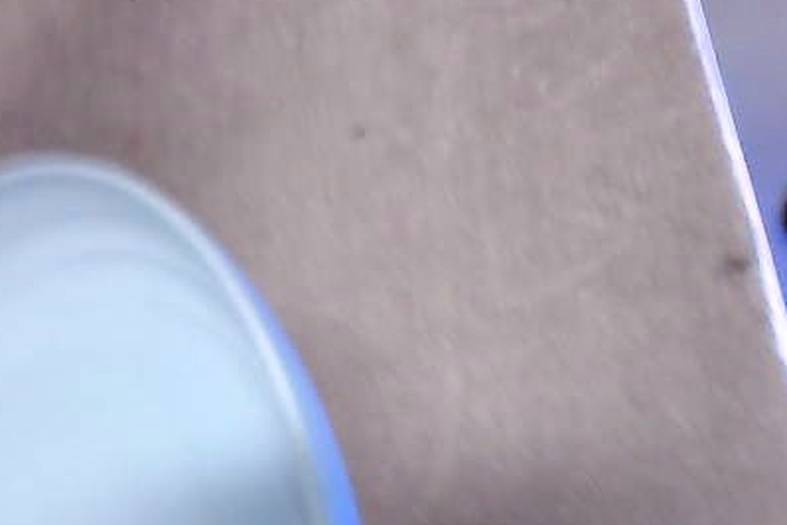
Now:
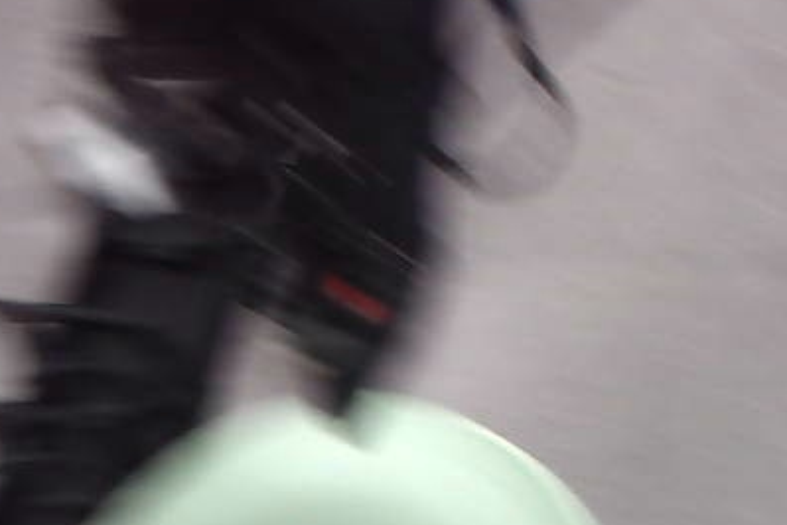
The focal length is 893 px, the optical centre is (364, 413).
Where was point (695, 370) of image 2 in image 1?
[574, 459]
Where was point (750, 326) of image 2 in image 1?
[620, 377]
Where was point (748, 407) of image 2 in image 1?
[657, 488]
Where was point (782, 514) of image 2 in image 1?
out of view
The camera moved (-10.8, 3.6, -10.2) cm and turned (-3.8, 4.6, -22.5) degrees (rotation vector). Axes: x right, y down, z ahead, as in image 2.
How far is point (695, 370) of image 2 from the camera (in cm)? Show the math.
Same point in image 1: (574, 459)
Lens distortion: small
With the camera's turn undone = (574, 459) rotated by (3.8, -4.6, 22.5) degrees = (479, 463)
Disparity in x = 479 - 695 = -216 px
Pixels from centre = 479 - 364 = 115 px
Depth = (focal length · move right - pixels from centre · move ahead) / disparity = (893 · (-10.8) - 115 · (-10.2)) / (-216) = (-9644.4 - (-1173)) / (-216) = -8471.4 / (-216) = 39.2 cm
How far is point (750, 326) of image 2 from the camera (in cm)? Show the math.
Same point in image 1: (620, 377)
Lens distortion: small
With the camera's turn undone = (620, 377) rotated by (3.8, -4.6, 22.5) degrees = (552, 406)
Disparity in x = 552 - 750 = -198 px
Pixels from centre = 552 - 364 = 188 px
Depth = (focal length · move right - pixels from centre · move ahead) / disparity = (893 · (-10.8) - 188 · (-10.2)) / (-198) = (-9644.4 - (-1917.6)) / (-198) = -7726.8 / (-198) = 39.0 cm
